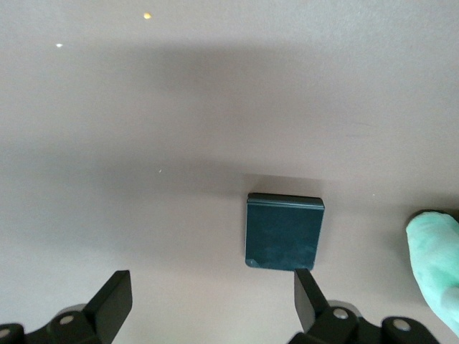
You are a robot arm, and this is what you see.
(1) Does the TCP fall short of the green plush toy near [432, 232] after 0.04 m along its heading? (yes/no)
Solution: yes
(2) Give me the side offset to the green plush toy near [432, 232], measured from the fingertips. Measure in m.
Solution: right by 0.179
